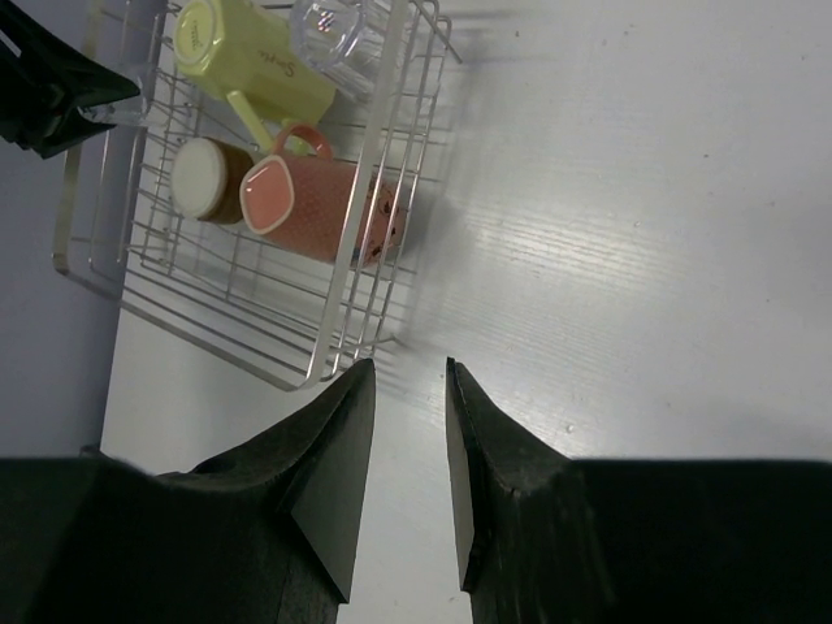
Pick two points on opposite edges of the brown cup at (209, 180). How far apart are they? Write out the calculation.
True size ≈ 6.5 cm
Edges: (201, 220), (218, 140)
Apparent size = √((218 - 201)² + (220 - 140)²) = 82 px
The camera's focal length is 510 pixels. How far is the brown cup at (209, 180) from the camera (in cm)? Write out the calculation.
Depth = focal length × true size / apparent size = 510 × 6.5 / 82 = 40.4 cm
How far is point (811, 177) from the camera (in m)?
0.29
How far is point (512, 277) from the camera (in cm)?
38.4
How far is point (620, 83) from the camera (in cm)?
34.3
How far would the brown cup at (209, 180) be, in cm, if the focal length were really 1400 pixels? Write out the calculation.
Depth = focal length × true size / apparent size = 1400 × 6.5 / 82 = 111.0 cm
